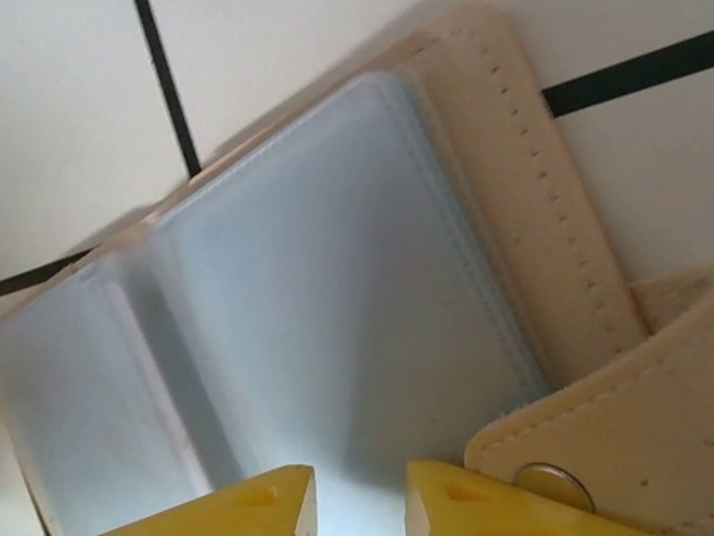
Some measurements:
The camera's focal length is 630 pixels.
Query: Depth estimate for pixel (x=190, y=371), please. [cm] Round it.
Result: 13
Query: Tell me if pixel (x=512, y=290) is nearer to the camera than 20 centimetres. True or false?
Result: True
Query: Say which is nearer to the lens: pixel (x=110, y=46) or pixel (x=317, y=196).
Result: pixel (x=317, y=196)
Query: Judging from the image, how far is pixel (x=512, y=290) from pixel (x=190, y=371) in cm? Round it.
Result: 7
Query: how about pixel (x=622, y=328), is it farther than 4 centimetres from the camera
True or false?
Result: True
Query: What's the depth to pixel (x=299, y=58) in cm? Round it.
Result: 10
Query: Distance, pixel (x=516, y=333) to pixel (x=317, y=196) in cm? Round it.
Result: 4
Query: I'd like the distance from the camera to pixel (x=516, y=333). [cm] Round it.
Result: 9
